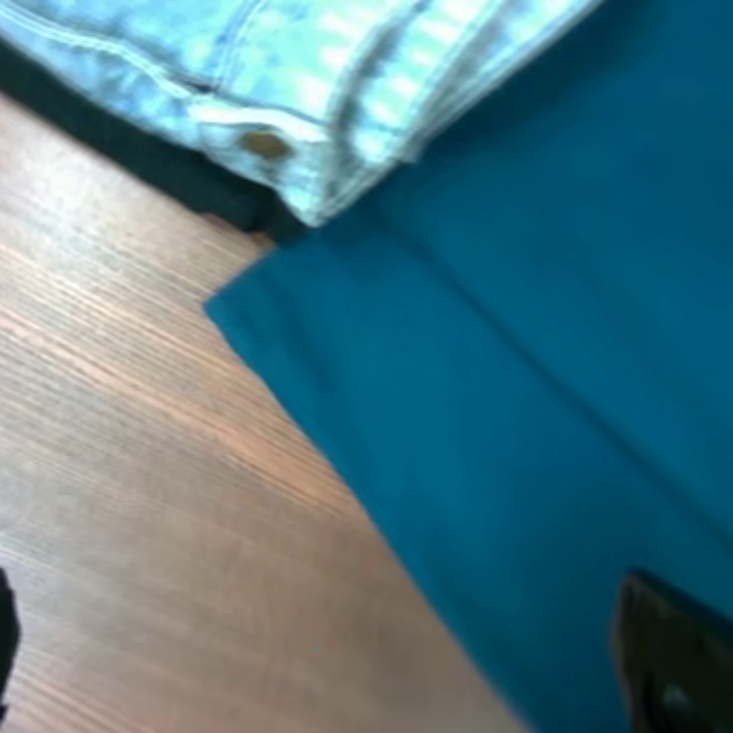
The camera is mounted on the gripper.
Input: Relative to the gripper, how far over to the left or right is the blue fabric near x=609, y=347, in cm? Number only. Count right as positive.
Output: 12.6
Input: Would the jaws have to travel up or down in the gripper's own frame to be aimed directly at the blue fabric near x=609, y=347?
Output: down
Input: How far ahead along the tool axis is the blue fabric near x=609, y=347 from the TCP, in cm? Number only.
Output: 18.9
